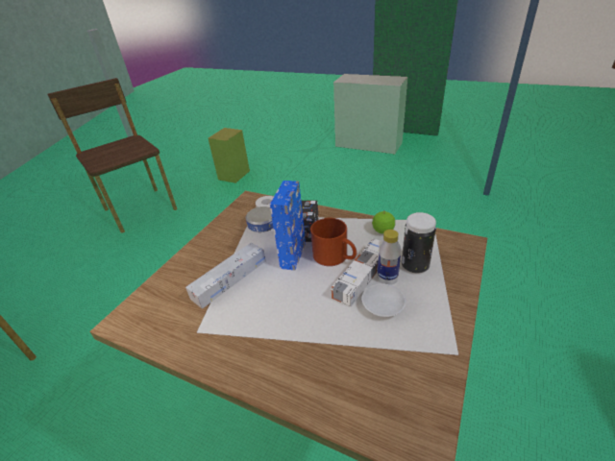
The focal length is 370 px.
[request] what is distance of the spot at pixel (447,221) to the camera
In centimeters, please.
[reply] ~234.5 cm
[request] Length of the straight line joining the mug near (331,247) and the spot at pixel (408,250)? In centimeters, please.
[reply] ~17.2 cm
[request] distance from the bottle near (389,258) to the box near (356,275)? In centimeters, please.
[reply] ~8.0 cm
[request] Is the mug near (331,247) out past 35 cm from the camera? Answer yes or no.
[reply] yes
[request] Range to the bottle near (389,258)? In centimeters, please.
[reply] ~78.0 cm
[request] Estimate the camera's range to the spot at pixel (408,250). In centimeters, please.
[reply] ~81.5 cm
